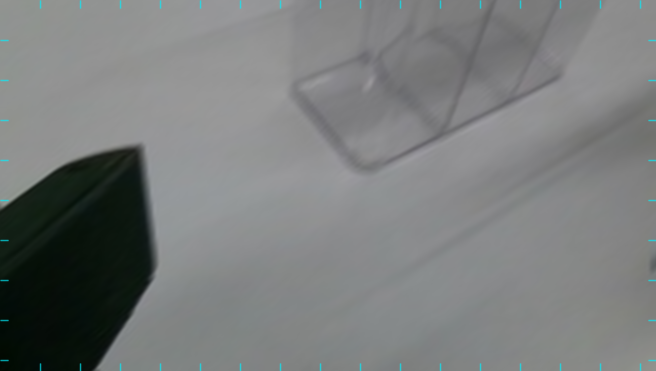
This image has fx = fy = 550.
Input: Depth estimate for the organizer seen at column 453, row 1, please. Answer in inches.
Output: 6.5 in.
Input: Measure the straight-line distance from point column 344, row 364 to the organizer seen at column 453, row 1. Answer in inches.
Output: 4.7 in.
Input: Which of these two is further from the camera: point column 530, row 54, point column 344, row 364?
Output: Point column 530, row 54.
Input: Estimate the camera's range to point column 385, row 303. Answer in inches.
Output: 7.5 in.
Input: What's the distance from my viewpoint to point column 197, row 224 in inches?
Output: 8.0 in.
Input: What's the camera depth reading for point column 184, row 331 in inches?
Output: 7.1 in.
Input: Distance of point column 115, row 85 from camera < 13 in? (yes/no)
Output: Yes.
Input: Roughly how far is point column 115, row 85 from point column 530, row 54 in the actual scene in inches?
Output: 6.9 in.
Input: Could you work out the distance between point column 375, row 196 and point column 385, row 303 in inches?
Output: 1.7 in.
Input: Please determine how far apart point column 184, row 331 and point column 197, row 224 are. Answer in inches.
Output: 1.6 in.
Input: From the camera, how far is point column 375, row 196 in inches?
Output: 8.5 in.
